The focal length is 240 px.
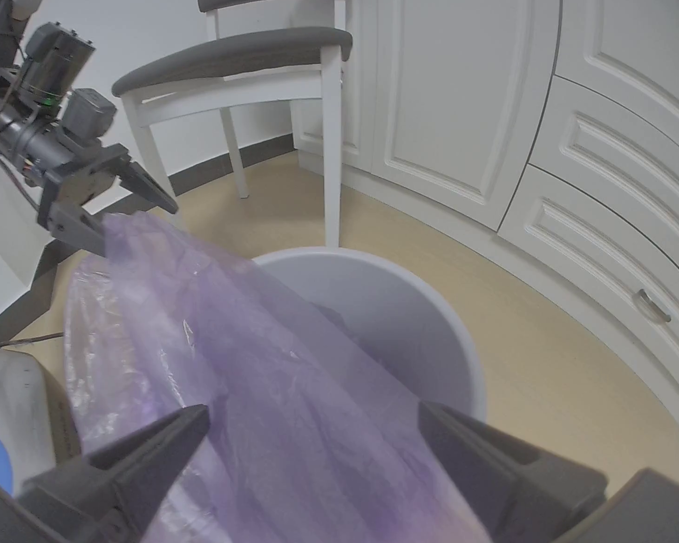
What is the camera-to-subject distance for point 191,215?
732 millimetres

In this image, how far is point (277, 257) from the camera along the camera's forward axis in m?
0.21

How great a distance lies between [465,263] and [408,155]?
31.4 cm

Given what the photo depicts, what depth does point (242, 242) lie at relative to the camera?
2.032 feet

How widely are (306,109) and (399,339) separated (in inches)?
33.59

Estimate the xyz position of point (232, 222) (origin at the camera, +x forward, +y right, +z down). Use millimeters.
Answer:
(693, -325, -155)

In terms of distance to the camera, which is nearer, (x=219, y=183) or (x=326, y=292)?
(x=326, y=292)

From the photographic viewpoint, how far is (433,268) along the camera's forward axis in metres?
0.57

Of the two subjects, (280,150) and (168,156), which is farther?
(280,150)

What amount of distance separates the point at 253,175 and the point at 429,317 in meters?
0.97

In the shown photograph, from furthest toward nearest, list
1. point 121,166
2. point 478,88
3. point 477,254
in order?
point 477,254
point 478,88
point 121,166

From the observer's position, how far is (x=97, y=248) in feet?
0.39

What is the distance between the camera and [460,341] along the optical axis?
0.16 m

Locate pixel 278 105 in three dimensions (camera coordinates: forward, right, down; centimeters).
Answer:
(96.2, -25.7, -76.4)

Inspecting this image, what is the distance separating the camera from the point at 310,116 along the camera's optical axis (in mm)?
770

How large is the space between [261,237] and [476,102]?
60.2 cm

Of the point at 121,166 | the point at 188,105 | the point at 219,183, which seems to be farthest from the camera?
the point at 219,183

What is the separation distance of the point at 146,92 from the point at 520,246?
79.9 centimetres

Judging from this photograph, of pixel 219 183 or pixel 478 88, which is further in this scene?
pixel 219 183

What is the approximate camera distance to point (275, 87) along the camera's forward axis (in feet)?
0.92

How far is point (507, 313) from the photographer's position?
47.3 centimetres

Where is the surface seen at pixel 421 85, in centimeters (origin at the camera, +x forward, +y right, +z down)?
(47.3, 19.9, -42.5)

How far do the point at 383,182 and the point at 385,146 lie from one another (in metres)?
0.12
